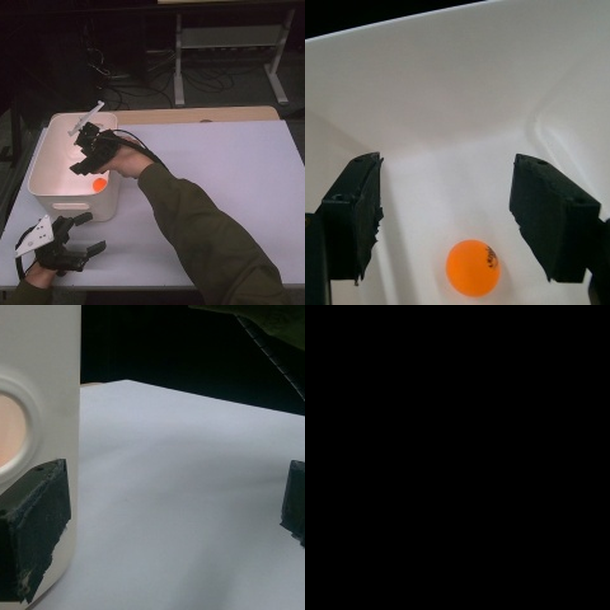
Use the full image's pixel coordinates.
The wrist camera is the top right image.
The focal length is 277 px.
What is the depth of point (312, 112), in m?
0.193
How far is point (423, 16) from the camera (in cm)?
16.4
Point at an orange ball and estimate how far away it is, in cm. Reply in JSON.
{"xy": [473, 267], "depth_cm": 21.5}
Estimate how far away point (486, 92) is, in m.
0.239
